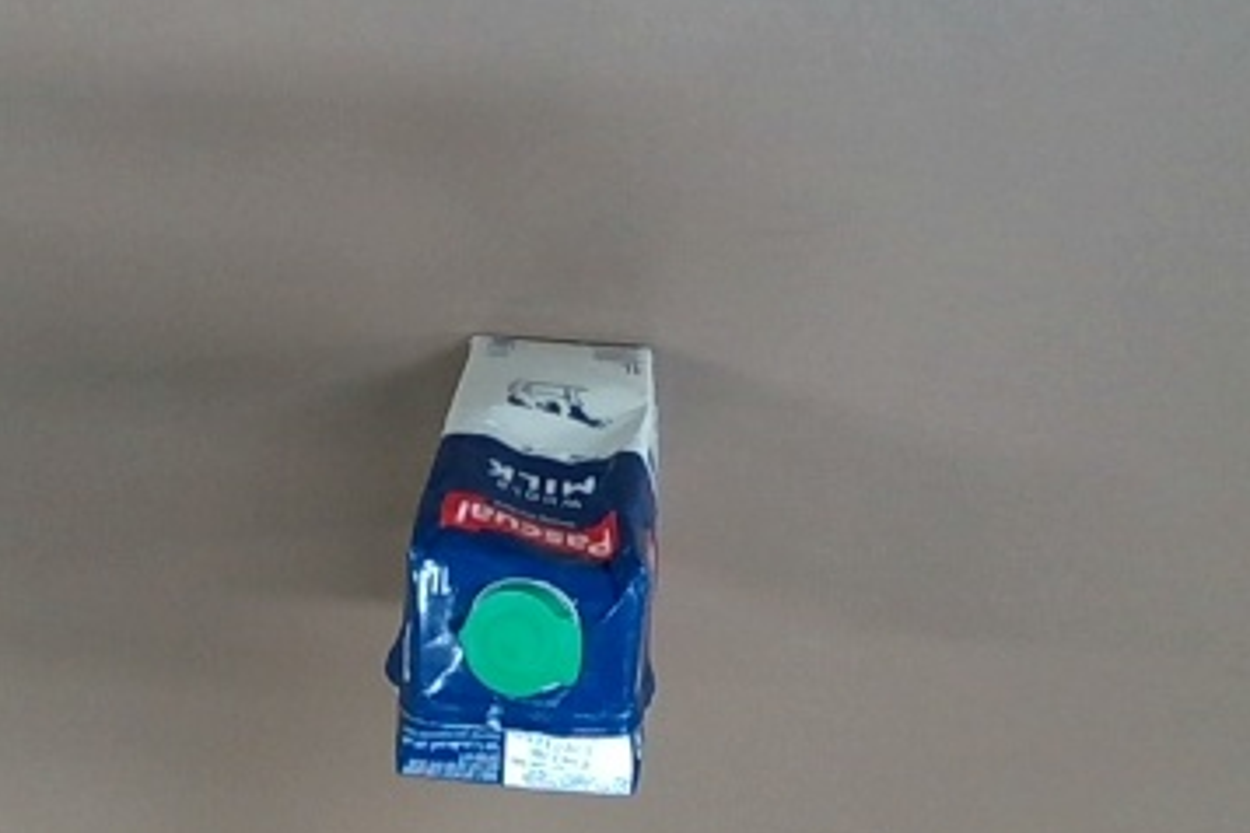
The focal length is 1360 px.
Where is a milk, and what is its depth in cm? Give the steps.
Position in the image: (530, 575)
Edge pixels: (408, 557), (652, 572)
Apparent size = sqrt((652 - 408)^2 + (572 - 557)^2) = 244 px
Real size: about 7.1 cm
Distance from the camera = focal length * real size / apparent size = 1360 * 7.1 / 244 = 39.6 cm
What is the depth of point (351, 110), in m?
0.540
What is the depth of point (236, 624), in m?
0.614
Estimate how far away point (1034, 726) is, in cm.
60.3
